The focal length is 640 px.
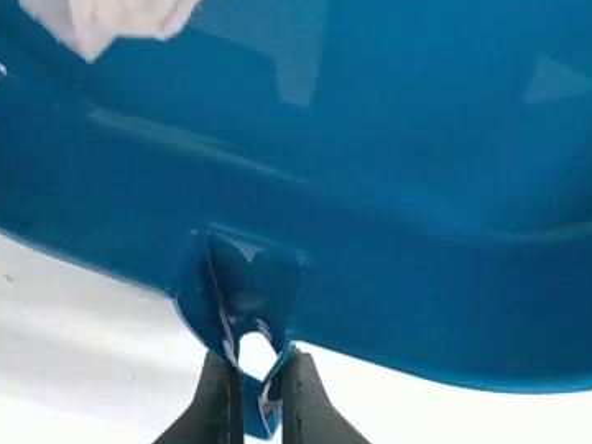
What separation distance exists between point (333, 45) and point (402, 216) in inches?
1.39

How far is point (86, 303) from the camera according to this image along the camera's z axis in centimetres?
17.8

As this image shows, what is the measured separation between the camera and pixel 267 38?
0.100 m

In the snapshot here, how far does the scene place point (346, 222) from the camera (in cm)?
12.0

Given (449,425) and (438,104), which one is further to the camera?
(449,425)

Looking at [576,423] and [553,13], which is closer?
[553,13]

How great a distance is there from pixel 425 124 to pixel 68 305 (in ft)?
0.393

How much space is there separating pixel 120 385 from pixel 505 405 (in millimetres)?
131

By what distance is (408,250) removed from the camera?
119mm

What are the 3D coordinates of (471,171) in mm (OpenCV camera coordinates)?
(30, -8, 112)

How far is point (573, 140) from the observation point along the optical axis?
102 mm

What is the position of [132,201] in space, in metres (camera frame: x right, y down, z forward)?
(-0.029, -0.003, 0.113)

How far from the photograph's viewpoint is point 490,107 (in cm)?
10.3

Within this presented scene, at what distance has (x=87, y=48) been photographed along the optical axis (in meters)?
0.100

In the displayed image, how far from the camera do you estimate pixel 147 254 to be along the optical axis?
0.110 m

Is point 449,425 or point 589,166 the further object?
point 449,425

